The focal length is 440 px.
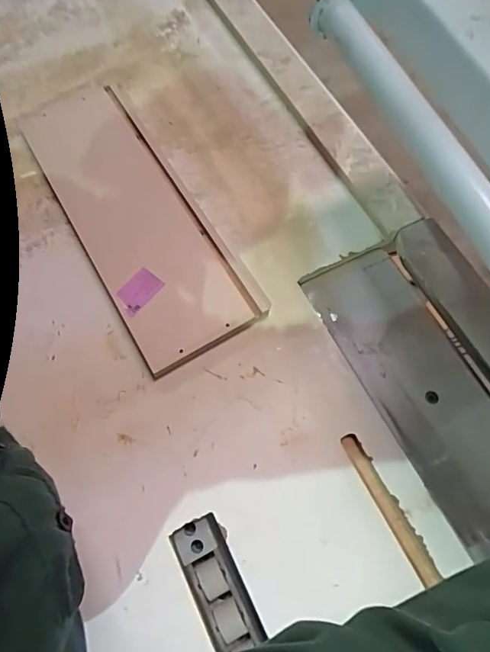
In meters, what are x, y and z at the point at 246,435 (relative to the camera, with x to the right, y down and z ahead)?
(0.001, 0.126, 0.509)

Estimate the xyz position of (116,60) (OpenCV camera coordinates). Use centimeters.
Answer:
(-21.3, -43.9, 72.5)

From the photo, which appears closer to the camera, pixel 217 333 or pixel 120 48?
pixel 217 333

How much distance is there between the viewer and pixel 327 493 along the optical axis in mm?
489

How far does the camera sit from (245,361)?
537mm

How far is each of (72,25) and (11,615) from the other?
851 millimetres

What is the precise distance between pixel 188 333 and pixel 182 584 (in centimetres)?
26.8

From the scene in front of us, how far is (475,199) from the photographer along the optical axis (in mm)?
318

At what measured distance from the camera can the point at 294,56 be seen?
69.7cm

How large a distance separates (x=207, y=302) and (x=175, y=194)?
0.576 feet

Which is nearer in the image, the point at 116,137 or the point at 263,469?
the point at 263,469

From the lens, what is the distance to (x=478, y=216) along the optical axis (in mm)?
318

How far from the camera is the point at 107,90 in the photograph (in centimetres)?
67.3

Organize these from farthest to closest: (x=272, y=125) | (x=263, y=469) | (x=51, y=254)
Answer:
(x=272, y=125) → (x=51, y=254) → (x=263, y=469)

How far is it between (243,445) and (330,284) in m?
0.232

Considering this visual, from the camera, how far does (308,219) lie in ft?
1.994

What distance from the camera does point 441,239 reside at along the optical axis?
57.4 cm

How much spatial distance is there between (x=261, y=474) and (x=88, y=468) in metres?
0.192

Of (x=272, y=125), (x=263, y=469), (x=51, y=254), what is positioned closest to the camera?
(x=263, y=469)

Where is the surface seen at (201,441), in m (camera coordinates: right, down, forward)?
(-0.050, 0.133, 0.507)

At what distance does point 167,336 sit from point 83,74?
489mm

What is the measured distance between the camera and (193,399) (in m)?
0.525
